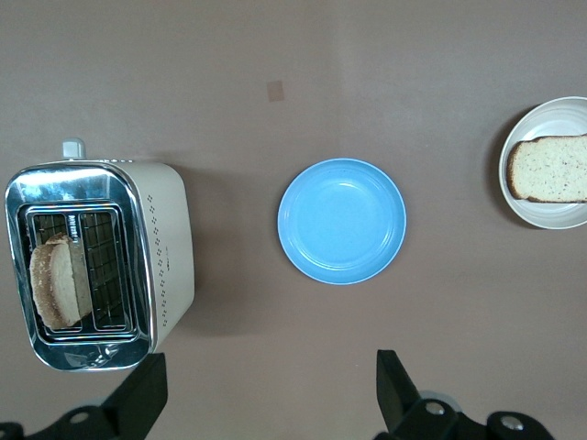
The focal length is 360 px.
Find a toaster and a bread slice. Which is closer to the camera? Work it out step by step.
Toaster: pixel (121, 210), depth ≈ 39.0 cm
Bread slice: pixel (547, 165), depth ≈ 54.0 cm
Compare the depths: 39.0 < 54.0
Answer: toaster
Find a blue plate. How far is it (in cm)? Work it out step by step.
Position in the image: (341, 217)
Endpoints: (278, 221), (405, 221)
Size in pixels = 405 - 278 = 127 px
Real size ≈ 20.0 cm
Distance = focal length × real size / size in pixels = 360 × 20.0 / 127 = 56.7 cm
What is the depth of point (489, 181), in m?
0.56
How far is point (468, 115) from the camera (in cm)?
54.8
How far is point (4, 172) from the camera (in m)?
0.56
